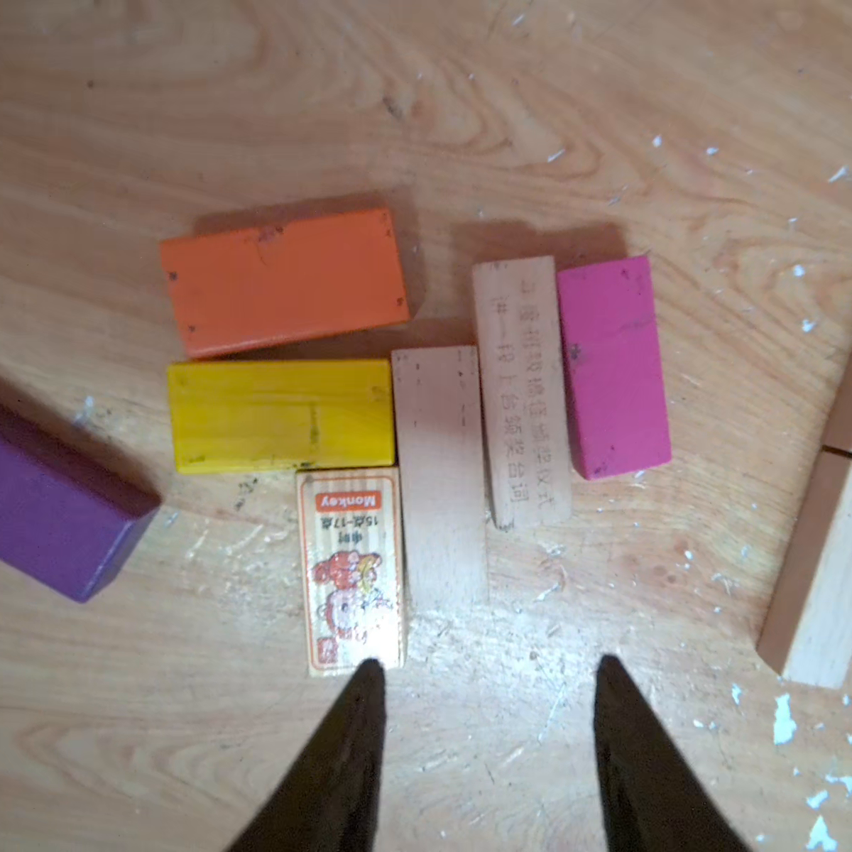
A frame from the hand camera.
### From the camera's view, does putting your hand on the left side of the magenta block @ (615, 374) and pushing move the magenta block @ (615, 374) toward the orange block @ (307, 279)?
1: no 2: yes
1

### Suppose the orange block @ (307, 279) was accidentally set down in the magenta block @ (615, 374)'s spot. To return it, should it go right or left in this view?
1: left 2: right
1

